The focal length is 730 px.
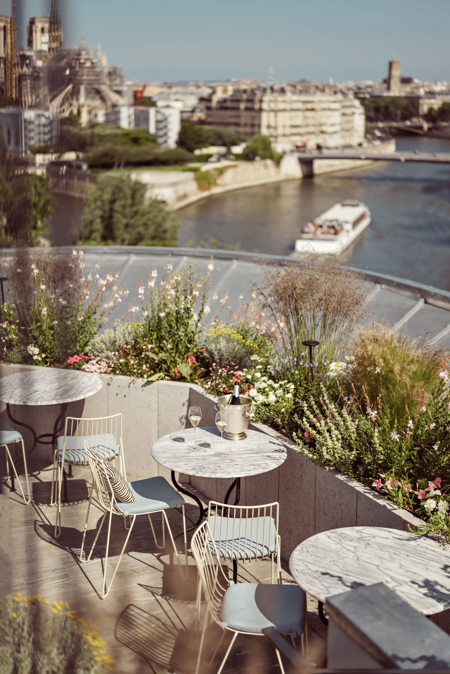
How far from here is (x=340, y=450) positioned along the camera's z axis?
3365mm

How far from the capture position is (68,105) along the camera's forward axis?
231 centimetres

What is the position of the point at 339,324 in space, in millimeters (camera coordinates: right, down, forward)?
(680, -71, 4312)

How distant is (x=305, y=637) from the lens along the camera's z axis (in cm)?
296

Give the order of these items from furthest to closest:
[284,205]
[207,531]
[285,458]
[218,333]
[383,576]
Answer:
[284,205] > [218,333] > [285,458] > [207,531] > [383,576]

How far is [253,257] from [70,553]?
176 inches

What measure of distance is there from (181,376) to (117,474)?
4.92 ft

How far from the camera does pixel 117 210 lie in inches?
1467

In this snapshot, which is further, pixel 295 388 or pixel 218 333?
pixel 218 333

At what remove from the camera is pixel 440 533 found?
9.02 ft

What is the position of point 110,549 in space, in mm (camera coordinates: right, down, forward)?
(-620, 1153, 3936)

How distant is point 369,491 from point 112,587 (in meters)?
1.36

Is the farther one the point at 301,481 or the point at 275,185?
the point at 275,185

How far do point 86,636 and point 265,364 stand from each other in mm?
2539

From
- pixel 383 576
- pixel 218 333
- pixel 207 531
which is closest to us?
pixel 383 576

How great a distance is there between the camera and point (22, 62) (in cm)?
233

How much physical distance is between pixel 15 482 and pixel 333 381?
7.36ft

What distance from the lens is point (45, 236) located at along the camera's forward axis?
3869cm

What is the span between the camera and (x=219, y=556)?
2953 mm

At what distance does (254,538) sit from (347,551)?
585mm

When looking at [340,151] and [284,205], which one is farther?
[340,151]

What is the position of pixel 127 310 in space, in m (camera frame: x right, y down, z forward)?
(-0.90, -0.25, 6.68)

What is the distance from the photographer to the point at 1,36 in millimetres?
2387
